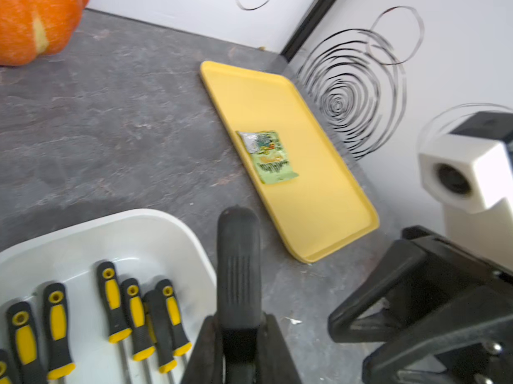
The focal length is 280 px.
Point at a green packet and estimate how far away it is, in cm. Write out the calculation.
Position in the image: (263, 146)
Opposite edges: (256, 132), (281, 181)
Apparent span = √((281 - 256)² + (181 - 132)²) = 55 px
Real span ≈ 9.1 cm
Depth = focal length · real span / apparent span = 280 · 9.1 / 55 = 46.3 cm
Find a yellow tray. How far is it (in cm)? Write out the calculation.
Position in the image: (319, 206)
Opposite edges: (242, 69), (341, 247)
Apparent span = √((341 - 242)² + (247 - 69)²) = 204 px
Real span ≈ 37.9 cm
Depth = focal length · real span / apparent span = 280 · 37.9 / 204 = 52.0 cm
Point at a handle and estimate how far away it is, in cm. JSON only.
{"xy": [54, 295], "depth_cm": 21.6}
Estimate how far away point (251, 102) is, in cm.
54.6
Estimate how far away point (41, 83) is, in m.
0.33
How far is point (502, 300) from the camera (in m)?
0.14
